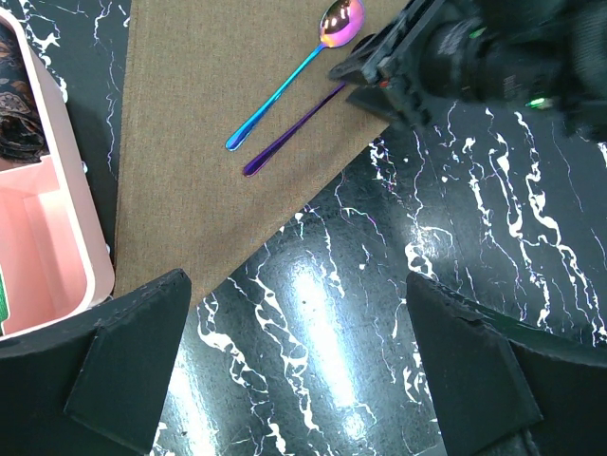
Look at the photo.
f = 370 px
Aligning the TCP with the purple handle at (262, 159) requires a shift to the left.
The axial distance from the jaws to the purple handle at (262, 159) is 0.210 m.
For alignment with the dark patterned cloth at (22, 135), the direction of travel is left.
